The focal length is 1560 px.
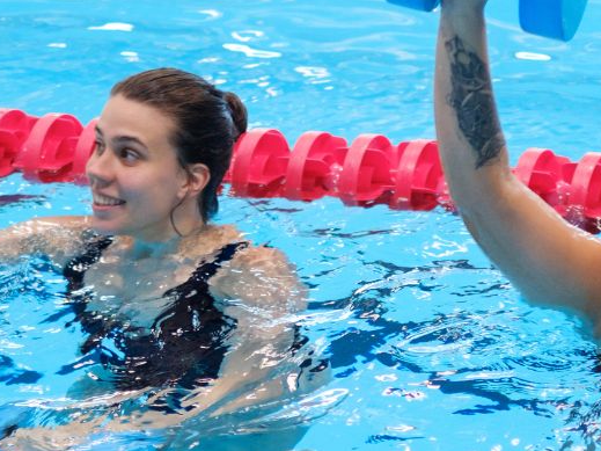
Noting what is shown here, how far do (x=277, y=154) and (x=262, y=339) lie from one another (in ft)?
6.93

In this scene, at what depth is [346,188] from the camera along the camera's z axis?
6118 millimetres

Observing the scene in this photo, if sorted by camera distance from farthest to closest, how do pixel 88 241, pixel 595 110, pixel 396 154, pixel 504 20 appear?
pixel 504 20 > pixel 595 110 > pixel 396 154 > pixel 88 241

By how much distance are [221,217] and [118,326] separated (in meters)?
1.50

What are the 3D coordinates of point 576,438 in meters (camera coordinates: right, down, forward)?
(0.71, 0.55, 4.01)

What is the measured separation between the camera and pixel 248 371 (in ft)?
13.9

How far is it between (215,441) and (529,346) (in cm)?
100

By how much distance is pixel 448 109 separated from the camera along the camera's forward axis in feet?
11.2

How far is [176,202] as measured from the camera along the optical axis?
4.56 meters

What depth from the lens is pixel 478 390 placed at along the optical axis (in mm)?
4482

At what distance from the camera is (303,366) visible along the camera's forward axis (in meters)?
4.40

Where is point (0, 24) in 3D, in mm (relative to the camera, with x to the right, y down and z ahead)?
(-1690, -1137, 9049)

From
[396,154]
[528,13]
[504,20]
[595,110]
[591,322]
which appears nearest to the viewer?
[528,13]

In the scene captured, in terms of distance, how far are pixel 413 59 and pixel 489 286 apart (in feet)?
11.2

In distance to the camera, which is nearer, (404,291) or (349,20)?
(404,291)

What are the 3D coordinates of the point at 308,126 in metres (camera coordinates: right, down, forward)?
(0.04, -0.47, 7.44)

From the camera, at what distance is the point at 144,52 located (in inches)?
338

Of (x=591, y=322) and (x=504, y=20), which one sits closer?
(x=591, y=322)

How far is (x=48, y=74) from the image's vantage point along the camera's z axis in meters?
8.27

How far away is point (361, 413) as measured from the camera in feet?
14.9

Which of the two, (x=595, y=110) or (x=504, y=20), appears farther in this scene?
(x=504, y=20)

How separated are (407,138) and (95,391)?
3.17 meters

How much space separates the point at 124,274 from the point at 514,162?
2.65 meters
